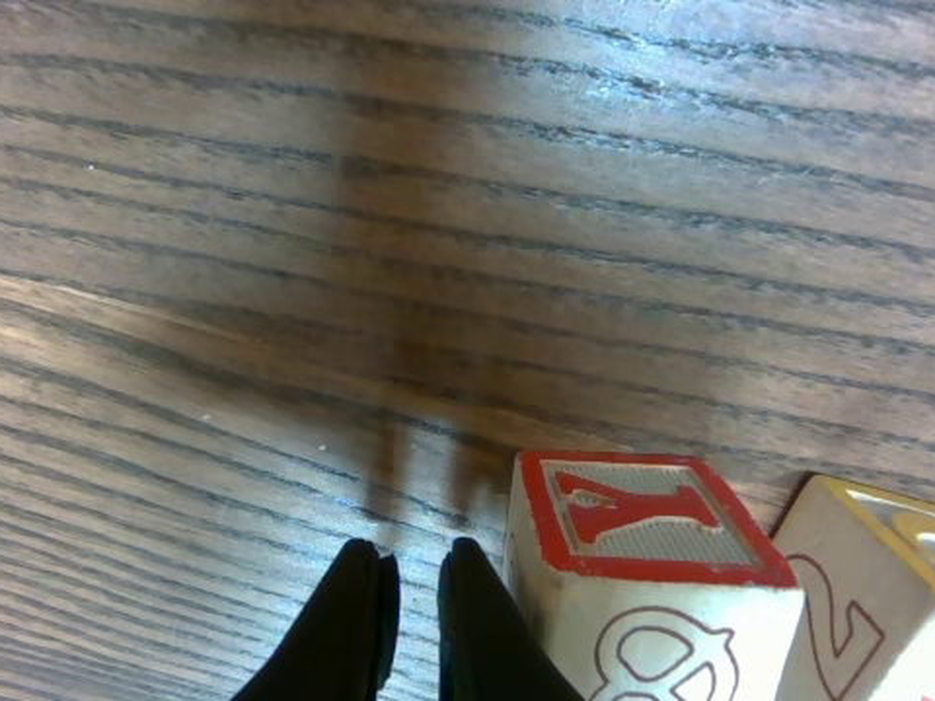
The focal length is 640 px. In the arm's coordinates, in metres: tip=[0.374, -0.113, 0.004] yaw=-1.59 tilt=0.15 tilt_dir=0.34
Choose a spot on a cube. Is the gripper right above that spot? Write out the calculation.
Cube: at (651, 581)
Spot straight below the gripper: (393, 531)
Error right in the picture ≈ 0.031 m
Error up in the picture ≈ 0.017 m, after correcting for the viewing angle (in raw pixels, the point is below the landing spot)
Picture right, in the arm's axes = (cos(yaw), sin(yaw)) = (cos(-1.59), sin(-1.59)) = (-0.019, -1.000)
Picture up, in the arm's axes = (-sin(yaw), cos(yaw)) = (1.000, -0.019)
Move = error right * picture right + error up * picture up = 0.031 * (-0.019, -1.000) + 0.017 * (1.000, -0.019) = (0.016, -0.031) m
Target = tip + move = (0.374, -0.113) + (0.016, -0.031) = (0.390, -0.144) m
Distance to move = sqrt(0.016^2 + (-0.031)^2) = 0.035 m
Lined up (within 0.02 m)? 0.035 >= 0.02, so no
